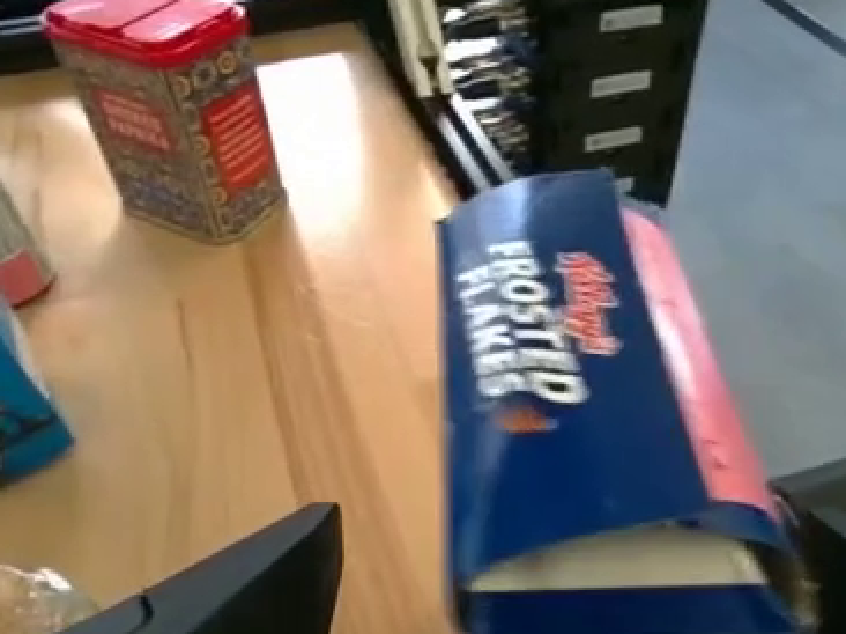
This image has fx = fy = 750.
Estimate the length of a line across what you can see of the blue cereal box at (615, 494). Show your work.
Physical span ~ 3.6 cm
Edges: (449, 514), (764, 477)
Span in the image = sqrt((764 - 449)**2 + (514 - 477)**2) = 317 px
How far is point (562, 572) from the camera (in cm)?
7.6
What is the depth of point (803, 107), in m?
2.045
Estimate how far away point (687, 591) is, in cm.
7.6
